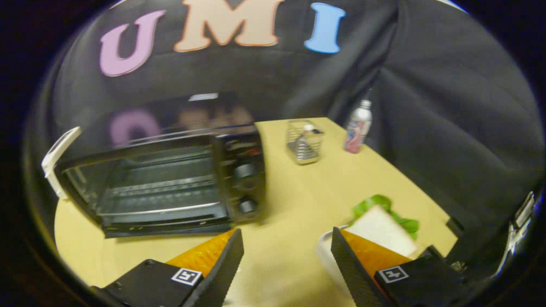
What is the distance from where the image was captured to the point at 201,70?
524 millimetres

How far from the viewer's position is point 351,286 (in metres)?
0.069

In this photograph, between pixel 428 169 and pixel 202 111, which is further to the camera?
pixel 428 169

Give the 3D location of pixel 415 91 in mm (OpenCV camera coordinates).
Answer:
(683, -371, 613)

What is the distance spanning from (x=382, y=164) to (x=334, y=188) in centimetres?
22.3

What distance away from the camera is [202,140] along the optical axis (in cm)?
17.6

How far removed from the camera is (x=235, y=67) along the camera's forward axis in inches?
22.23

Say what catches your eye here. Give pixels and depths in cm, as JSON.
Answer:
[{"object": "toaster oven", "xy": [167, 178], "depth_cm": 29.3}, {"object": "sandwich", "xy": [381, 228], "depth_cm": 16.5}]

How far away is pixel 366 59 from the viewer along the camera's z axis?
2.236 feet

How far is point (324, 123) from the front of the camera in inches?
29.10

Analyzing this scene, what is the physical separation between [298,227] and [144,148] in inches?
11.17

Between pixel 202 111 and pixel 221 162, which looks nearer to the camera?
pixel 221 162

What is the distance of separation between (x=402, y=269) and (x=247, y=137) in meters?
0.186

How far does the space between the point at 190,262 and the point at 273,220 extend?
0.809 ft

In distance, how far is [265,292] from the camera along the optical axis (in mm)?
182

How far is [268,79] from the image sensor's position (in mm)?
637

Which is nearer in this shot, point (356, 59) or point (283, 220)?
point (283, 220)

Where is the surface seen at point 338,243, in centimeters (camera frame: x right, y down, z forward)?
(4.9, 7.9, 11.3)
